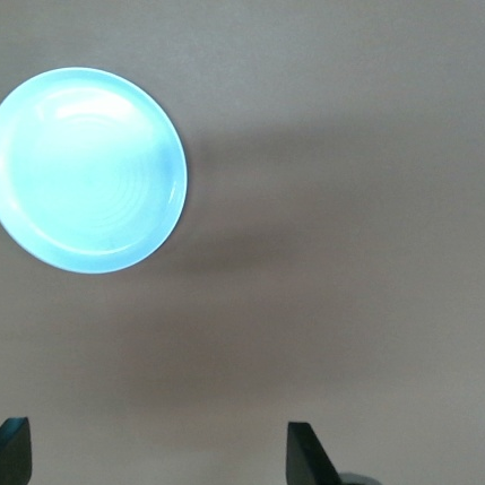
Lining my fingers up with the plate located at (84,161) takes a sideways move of 8.8 cm left.
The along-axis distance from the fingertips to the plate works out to 26.5 cm.
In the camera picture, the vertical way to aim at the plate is up.
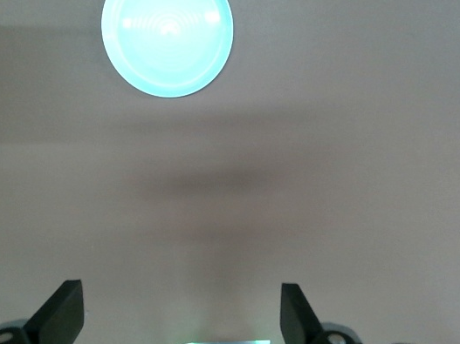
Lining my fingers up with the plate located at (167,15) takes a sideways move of 4.4 cm left.
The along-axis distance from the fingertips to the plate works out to 35.0 cm.
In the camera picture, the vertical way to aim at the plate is up.
